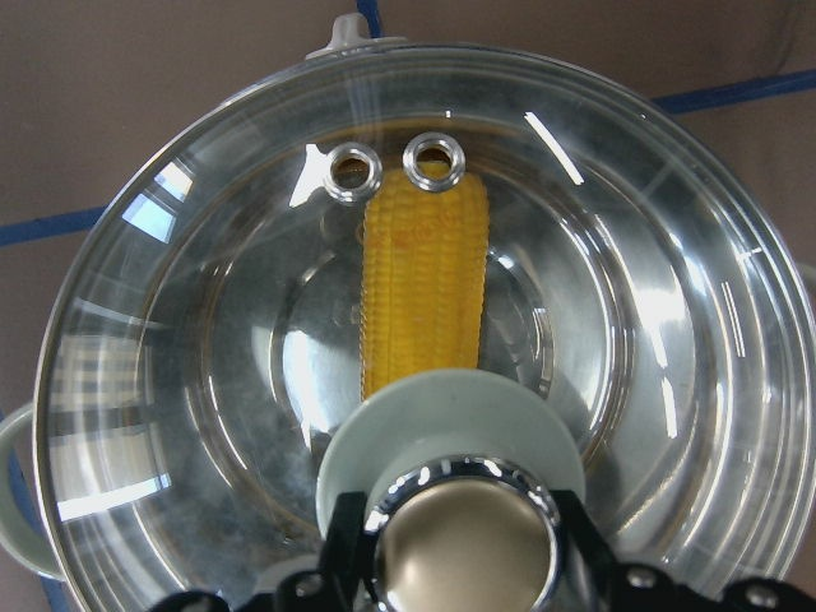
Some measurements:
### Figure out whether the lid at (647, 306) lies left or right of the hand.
Right.

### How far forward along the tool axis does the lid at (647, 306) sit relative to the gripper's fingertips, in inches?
3.0 in.

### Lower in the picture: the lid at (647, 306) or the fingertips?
The fingertips.

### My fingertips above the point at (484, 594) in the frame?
Yes.

